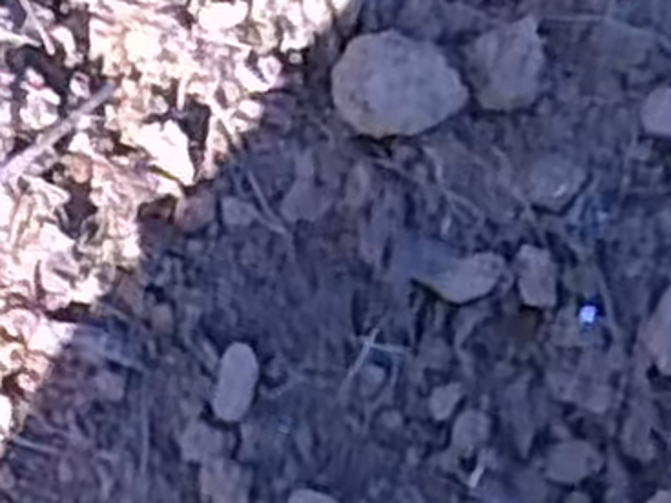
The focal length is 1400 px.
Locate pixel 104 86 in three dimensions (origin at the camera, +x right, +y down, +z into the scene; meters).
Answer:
(-0.082, -0.059, 0.499)

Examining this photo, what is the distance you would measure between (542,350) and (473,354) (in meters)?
0.023

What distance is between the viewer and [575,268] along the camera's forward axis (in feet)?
1.636

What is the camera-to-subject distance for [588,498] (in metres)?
0.482

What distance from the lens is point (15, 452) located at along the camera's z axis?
43.3 centimetres

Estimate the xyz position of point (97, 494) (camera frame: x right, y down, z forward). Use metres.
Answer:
(-0.074, 0.077, 0.432)

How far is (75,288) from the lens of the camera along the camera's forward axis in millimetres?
452

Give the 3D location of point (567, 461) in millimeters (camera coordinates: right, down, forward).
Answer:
(76, 70, 485)

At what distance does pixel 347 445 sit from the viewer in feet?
1.531

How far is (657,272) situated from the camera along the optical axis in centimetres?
49.8

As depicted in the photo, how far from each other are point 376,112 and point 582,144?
0.253 ft

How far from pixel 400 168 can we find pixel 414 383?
77 mm

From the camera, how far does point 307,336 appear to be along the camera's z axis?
0.480 meters

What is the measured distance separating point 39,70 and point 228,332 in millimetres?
116

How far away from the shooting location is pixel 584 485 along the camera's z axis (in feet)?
1.584

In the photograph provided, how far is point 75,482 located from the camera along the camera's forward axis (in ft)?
1.420

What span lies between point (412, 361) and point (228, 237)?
0.076m

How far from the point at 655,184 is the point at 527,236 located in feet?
0.156
